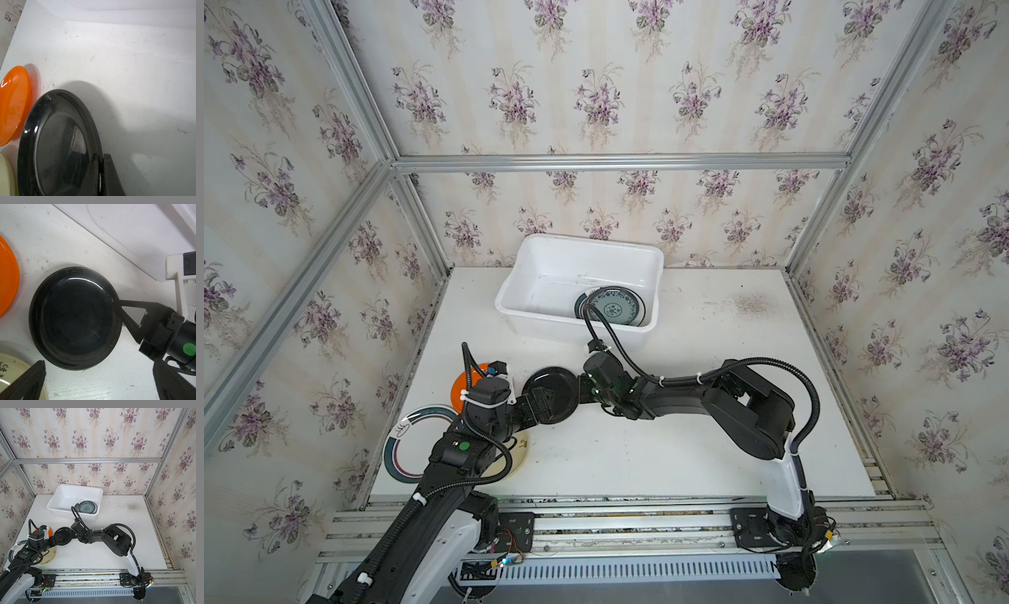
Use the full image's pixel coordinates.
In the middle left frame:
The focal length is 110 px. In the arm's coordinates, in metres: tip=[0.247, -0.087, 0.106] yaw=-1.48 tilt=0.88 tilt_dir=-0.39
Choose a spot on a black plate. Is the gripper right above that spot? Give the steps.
Black plate: at (74, 317)
Where the gripper would land: (72, 353)
Offset right in the picture ≈ 0.001 m
Offset up in the picture ≈ 0.051 m
Picture right, in the arm's axes = (cos(yaw), sin(yaw)) = (cos(-1.48), sin(-1.48)) = (0.091, -0.996)
Picture up, in the arm's axes = (-sin(yaw), cos(yaw)) = (0.996, 0.091)
Move = offset right × picture right + offset up × picture up = 0.001 × (0.091, -0.996) + 0.051 × (0.996, 0.091) = (0.051, 0.004) m
Goal = tip + move = (0.247, -0.087) + (0.051, 0.004) = (0.298, -0.083) m
Length of the move = √(0.051² + 0.004²) = 0.051 m
Lined up (within 0.02 m)? 0.051 ≥ 0.02, so no
